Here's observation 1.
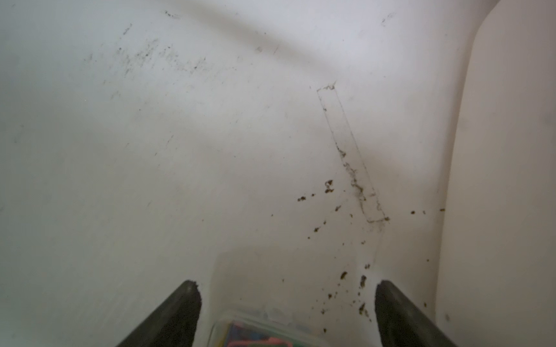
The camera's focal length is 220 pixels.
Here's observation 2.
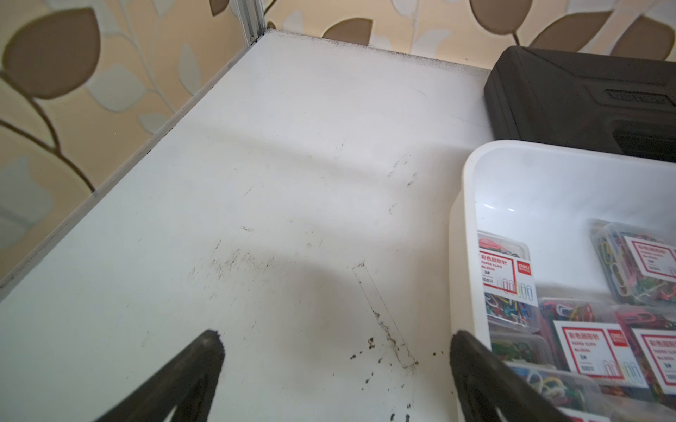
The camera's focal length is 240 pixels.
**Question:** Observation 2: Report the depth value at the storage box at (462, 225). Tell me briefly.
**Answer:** Close to 17.2 cm.

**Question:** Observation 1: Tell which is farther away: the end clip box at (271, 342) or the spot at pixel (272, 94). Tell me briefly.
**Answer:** The more distant is the spot at pixel (272, 94).

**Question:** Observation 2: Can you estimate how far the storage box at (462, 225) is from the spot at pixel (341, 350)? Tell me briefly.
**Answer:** Approximately 12.7 cm.

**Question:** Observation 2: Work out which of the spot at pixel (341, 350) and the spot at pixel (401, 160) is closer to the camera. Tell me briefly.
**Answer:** Going with the spot at pixel (341, 350).

